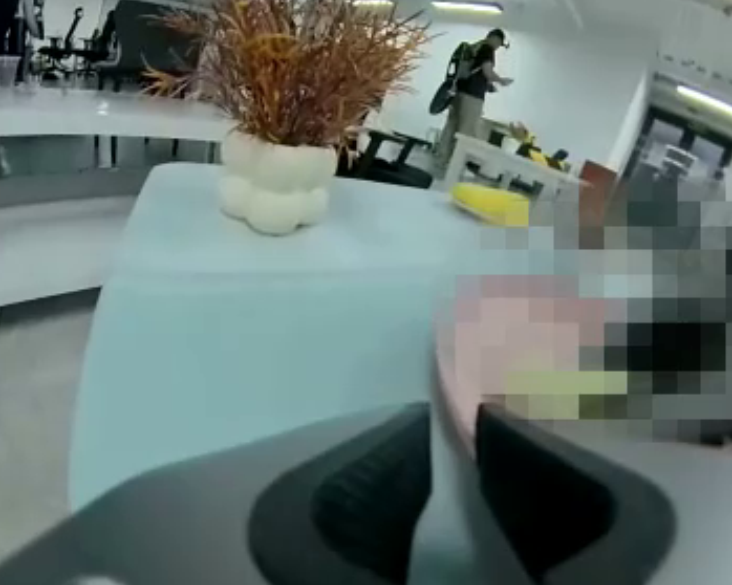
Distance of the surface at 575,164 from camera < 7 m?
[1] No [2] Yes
[2] Yes
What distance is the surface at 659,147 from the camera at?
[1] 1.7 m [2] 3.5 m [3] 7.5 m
[2] 3.5 m
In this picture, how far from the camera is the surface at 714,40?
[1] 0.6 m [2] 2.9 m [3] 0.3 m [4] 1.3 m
[4] 1.3 m
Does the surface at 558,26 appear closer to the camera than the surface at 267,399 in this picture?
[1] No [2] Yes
[1] No
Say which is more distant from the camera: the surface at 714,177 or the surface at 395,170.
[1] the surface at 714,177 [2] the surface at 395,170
[1] the surface at 714,177
